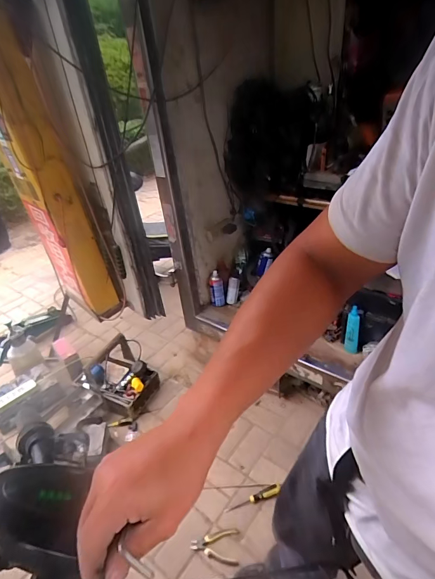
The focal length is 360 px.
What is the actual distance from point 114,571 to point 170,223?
1202 millimetres

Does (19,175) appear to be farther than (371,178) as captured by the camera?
Yes

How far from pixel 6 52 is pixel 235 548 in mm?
1651

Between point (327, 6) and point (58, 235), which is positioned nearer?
point (58, 235)

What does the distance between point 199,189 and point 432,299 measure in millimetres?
1188

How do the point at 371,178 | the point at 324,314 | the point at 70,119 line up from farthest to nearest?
the point at 70,119 > the point at 324,314 > the point at 371,178

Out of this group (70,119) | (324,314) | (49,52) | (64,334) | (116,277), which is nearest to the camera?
(324,314)

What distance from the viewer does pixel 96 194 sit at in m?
1.296

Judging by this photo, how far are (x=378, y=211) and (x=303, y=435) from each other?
128.3 centimetres

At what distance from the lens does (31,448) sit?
1.531 feet

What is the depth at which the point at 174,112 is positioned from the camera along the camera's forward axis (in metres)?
1.130

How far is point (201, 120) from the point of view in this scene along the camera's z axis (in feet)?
4.045

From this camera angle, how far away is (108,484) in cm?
24.9

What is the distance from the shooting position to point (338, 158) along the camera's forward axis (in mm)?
1306

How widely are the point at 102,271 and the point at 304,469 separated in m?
1.162

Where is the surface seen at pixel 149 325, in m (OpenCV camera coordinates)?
(-0.382, 0.201, 2.015)

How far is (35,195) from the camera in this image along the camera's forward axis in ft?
4.261

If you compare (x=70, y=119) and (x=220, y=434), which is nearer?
(x=220, y=434)

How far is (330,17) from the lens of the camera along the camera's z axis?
5.284 feet

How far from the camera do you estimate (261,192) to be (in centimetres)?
148.1

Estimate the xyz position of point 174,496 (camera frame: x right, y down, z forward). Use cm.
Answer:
(-3.2, 15.1, 26.2)

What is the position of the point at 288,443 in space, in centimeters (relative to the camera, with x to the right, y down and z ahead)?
(26.8, 58.4, 136.4)

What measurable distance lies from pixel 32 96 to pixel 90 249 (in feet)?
1.783
